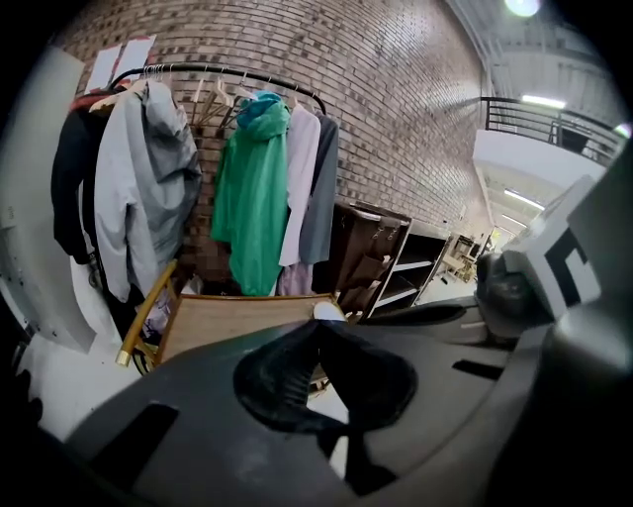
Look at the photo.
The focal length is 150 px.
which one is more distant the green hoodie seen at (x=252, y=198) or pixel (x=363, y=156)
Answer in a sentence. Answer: Of the green hoodie seen at (x=252, y=198) and pixel (x=363, y=156), the more distant from the viewpoint is pixel (x=363, y=156).
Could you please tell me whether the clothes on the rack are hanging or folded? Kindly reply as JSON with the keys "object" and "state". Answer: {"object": "clothes on the rack", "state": "hanging"}
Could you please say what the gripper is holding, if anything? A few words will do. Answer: Nothing, as far as visible
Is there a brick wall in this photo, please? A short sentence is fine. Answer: Yes, there is a brick wall in the background.
